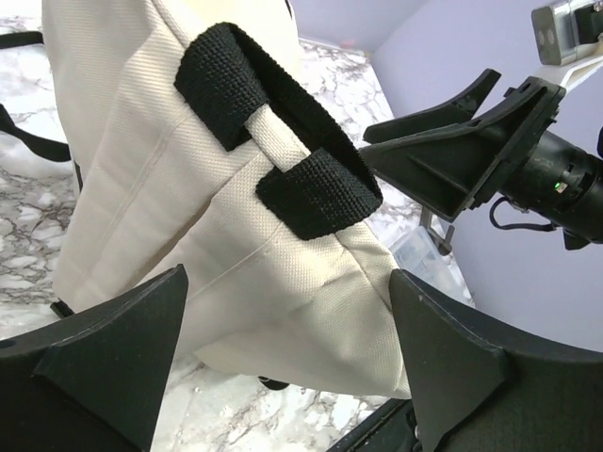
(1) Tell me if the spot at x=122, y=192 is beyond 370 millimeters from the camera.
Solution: No
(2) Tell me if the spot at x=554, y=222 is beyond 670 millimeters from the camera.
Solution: No
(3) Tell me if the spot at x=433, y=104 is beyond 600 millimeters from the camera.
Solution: Yes
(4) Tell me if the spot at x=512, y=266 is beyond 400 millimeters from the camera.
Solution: Yes
